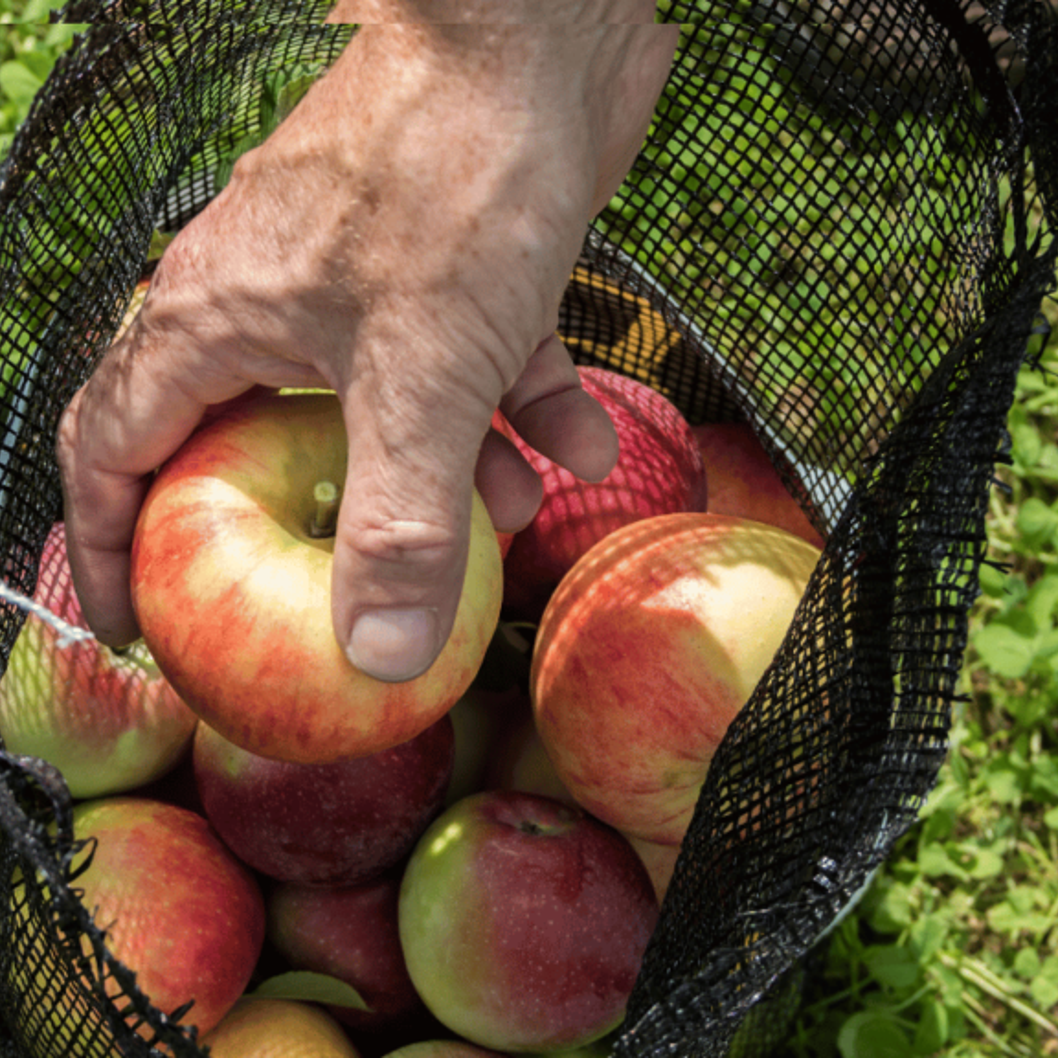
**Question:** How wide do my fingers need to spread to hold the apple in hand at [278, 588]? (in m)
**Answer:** 0.080

